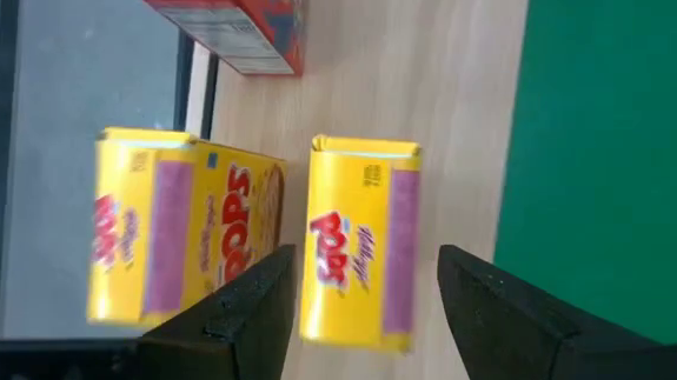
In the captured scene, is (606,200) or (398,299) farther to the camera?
(606,200)

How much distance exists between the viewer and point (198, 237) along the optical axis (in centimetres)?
14.6

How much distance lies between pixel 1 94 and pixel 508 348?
5.479 ft

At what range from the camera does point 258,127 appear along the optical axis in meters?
0.255

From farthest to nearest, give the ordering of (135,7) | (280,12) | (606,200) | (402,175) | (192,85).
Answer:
(135,7) > (192,85) > (606,200) > (280,12) > (402,175)

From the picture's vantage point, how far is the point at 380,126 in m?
0.249

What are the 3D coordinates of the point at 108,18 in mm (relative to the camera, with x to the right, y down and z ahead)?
(-727, -544, 1193)

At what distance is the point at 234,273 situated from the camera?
0.184m

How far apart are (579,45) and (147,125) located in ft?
3.941

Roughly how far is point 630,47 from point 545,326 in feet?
0.987

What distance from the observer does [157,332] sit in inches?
2.37

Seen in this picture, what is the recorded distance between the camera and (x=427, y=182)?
0.809 feet

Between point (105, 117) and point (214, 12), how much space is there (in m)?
1.270

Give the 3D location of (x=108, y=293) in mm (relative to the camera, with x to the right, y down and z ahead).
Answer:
(-81, 37, 132)

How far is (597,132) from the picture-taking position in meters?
0.276

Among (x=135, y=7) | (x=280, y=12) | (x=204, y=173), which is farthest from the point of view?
(x=135, y=7)

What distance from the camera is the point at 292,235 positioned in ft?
0.837

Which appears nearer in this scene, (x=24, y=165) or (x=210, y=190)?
(x=210, y=190)

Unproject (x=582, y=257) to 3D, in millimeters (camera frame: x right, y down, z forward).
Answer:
(178, 49, 277)

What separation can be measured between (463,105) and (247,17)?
0.482ft

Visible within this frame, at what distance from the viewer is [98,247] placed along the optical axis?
0.134 metres

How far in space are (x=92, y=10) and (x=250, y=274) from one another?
4.836 feet

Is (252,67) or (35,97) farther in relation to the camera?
(35,97)
